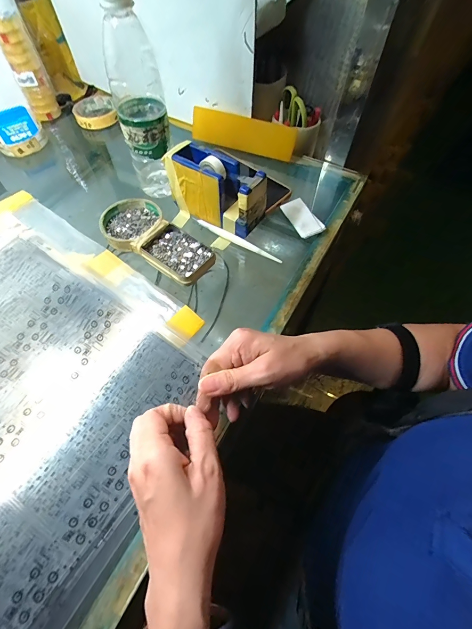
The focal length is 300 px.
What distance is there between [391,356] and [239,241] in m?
0.23

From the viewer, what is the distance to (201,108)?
1.706 ft

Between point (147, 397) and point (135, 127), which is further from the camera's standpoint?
point (135, 127)

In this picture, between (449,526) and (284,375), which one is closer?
(449,526)

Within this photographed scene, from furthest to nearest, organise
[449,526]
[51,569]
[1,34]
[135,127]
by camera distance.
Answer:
1. [1,34]
2. [135,127]
3. [51,569]
4. [449,526]

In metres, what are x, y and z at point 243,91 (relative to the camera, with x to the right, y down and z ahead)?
(0.013, -0.362, 0.486)

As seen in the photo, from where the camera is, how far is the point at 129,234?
41.4 centimetres

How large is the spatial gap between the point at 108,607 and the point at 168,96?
0.71 m

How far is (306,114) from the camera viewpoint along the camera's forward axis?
491 millimetres

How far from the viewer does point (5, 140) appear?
0.52 meters

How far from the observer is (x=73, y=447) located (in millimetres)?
272

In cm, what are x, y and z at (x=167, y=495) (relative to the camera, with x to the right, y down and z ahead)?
(-4.5, 12.1, 19.9)

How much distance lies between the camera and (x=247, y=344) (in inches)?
10.36

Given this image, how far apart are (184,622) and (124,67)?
0.52 metres

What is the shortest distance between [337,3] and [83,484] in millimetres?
682

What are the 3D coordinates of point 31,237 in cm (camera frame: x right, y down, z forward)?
(-28.0, -10.6, 41.0)

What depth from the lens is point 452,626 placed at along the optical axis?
151mm

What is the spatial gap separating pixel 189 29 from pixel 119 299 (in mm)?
434

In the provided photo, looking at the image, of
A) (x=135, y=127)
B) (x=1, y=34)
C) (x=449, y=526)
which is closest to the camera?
(x=449, y=526)

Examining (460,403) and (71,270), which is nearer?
(460,403)

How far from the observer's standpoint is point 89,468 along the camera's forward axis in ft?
0.87

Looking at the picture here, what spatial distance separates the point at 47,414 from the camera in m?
0.28

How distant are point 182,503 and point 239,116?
549 millimetres
